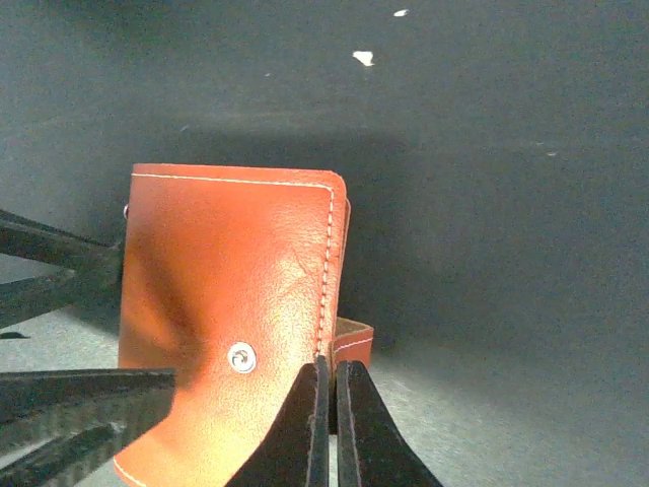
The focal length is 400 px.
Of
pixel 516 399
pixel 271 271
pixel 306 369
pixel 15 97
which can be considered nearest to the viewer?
pixel 306 369

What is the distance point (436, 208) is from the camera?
13.0 cm

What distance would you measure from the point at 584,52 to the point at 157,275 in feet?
0.49

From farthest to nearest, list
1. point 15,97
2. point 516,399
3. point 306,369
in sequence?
point 15,97 → point 516,399 → point 306,369

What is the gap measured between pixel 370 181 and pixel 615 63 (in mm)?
82

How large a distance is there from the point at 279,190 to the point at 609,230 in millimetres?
103

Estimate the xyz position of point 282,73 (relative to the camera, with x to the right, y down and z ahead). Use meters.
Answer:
(-0.013, -0.058, 0.135)

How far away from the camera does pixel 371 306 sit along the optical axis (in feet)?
0.44

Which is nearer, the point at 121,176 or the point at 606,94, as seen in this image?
the point at 606,94

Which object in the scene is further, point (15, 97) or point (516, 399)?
point (15, 97)

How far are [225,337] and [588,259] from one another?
114 millimetres

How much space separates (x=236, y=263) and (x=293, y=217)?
0.071 ft

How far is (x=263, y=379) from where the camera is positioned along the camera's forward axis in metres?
0.11

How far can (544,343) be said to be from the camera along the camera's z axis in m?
0.13

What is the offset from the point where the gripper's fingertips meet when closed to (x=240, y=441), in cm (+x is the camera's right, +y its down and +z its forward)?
(-2.5, 2.3, 1.7)

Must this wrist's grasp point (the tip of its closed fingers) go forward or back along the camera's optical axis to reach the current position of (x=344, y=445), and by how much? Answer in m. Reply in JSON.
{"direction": "back", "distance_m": 0.031}

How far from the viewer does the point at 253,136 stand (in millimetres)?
137

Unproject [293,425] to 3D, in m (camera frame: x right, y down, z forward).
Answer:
(-0.004, 0.029, 0.064)

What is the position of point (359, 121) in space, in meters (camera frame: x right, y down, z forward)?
(0.013, -0.041, 0.132)

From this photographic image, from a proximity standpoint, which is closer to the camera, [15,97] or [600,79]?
[600,79]

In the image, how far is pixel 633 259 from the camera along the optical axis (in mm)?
122

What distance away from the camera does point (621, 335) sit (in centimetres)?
12.3

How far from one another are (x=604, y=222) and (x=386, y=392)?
0.289 ft

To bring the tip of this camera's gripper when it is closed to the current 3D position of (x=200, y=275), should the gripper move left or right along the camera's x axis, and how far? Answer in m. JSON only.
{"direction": "left", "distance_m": 0.038}

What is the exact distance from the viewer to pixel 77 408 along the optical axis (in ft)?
0.28

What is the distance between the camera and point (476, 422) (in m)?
0.13

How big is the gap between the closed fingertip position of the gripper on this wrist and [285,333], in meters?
0.02
